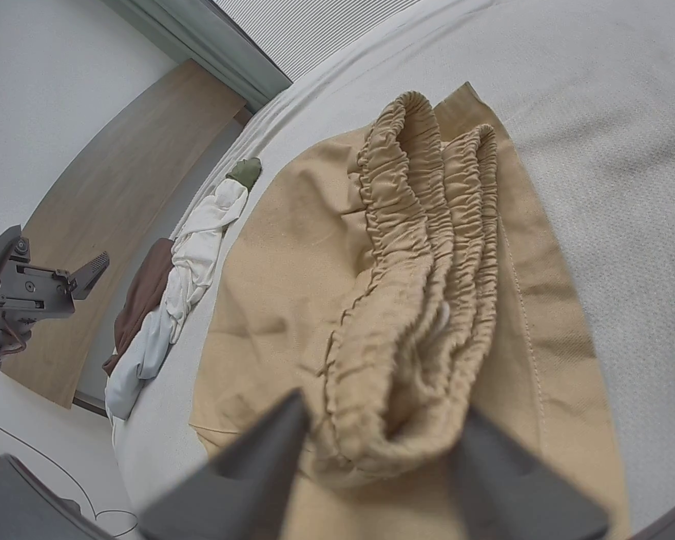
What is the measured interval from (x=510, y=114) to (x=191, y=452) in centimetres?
37.7

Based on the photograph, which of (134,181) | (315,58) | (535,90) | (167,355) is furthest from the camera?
(315,58)

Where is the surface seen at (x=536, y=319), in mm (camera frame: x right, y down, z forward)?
(74, 20, 83)

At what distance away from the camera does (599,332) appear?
0.065 m

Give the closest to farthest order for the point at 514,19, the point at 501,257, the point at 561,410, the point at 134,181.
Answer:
the point at 561,410 < the point at 501,257 < the point at 514,19 < the point at 134,181

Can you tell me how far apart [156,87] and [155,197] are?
53.4 centimetres

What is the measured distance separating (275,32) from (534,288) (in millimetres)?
1445

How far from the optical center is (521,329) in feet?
0.276

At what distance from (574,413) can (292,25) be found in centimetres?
144.0

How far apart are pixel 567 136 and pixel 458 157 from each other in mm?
91

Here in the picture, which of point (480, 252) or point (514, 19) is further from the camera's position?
point (514, 19)

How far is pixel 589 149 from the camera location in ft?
0.291

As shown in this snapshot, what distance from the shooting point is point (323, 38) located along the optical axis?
0.936 metres

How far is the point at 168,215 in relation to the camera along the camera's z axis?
960mm

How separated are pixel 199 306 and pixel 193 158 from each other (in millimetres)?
938

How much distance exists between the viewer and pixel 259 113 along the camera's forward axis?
1128 mm

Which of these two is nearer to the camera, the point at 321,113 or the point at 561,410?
the point at 561,410

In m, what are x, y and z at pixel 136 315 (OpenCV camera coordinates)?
(-0.379, 0.089, 0.441)

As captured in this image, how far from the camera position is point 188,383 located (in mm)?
281

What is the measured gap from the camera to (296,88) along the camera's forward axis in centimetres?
88.0

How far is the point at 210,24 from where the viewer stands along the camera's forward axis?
0.847 meters

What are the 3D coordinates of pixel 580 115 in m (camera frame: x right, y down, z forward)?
(0.134, -0.085, 0.096)

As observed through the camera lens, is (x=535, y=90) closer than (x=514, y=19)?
Yes
